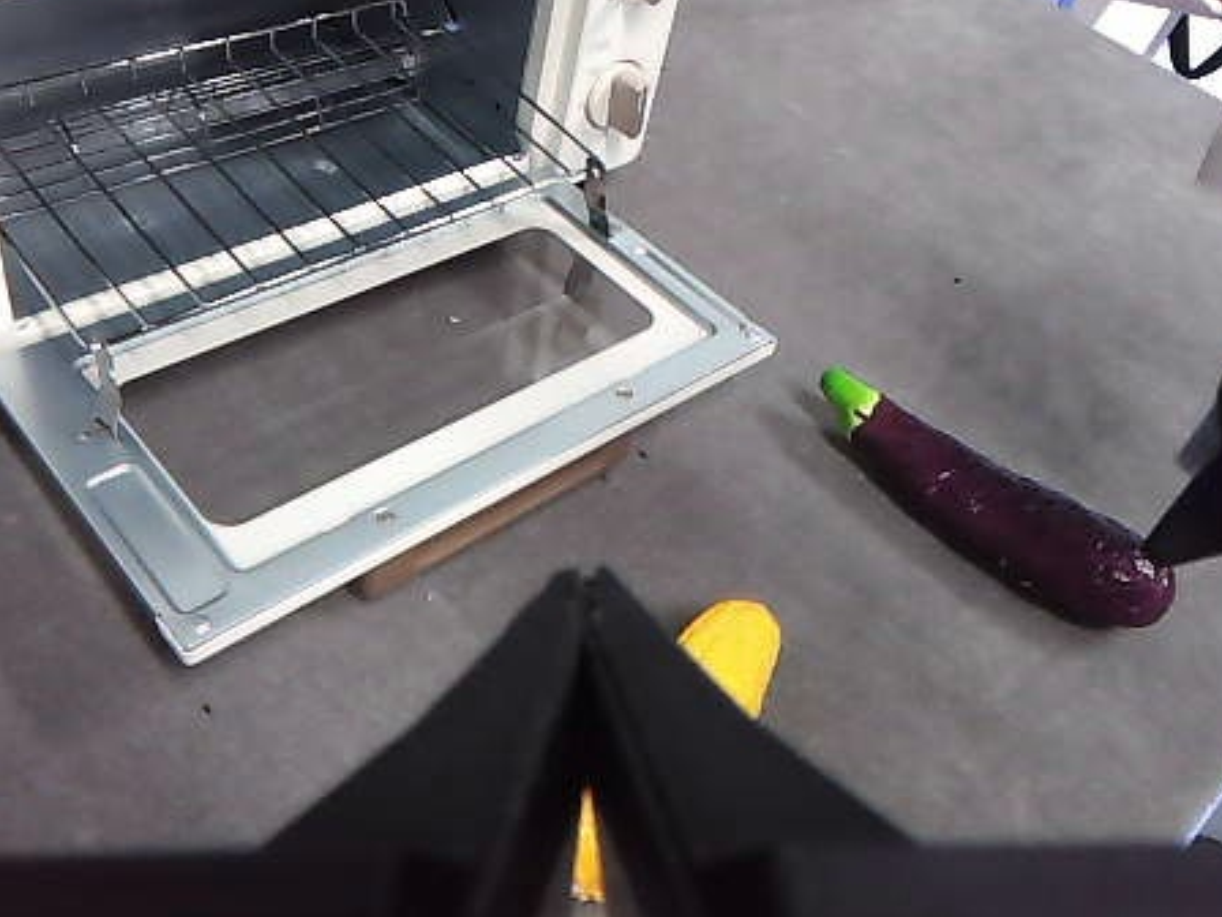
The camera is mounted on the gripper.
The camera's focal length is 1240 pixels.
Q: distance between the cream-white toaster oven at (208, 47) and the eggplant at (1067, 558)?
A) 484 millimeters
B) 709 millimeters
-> A
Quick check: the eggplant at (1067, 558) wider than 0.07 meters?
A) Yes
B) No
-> B
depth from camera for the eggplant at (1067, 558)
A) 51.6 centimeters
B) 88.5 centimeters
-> A
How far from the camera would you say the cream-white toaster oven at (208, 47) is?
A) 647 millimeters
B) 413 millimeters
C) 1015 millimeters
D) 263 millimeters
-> A
